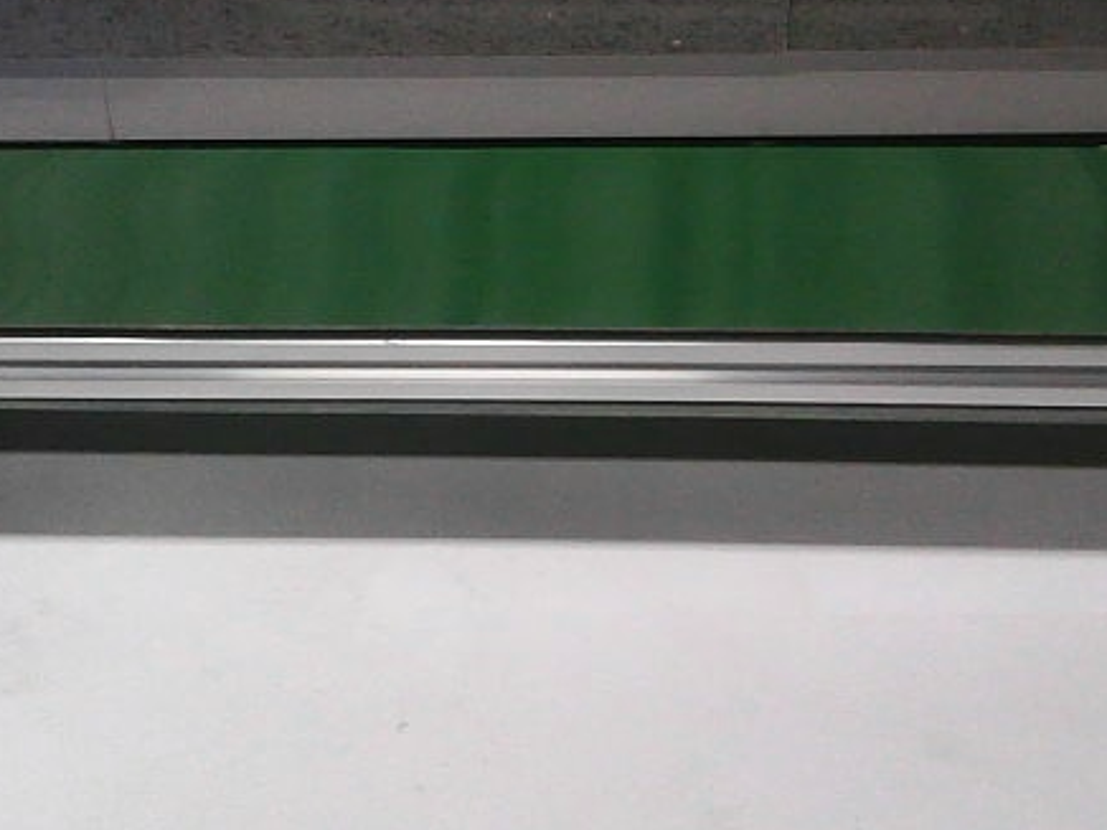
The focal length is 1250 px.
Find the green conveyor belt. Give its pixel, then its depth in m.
(905, 242), 0.405 m
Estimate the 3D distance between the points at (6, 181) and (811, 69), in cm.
40.2
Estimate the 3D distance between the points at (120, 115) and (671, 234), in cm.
41.5
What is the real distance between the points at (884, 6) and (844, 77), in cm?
4.8
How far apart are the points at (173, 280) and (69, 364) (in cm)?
3.9
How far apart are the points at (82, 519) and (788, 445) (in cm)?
22.9
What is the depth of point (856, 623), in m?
0.343
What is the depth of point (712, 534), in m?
0.381
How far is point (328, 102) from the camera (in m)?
0.693
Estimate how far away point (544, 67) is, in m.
0.684
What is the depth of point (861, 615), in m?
0.345
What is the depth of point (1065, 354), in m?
0.356
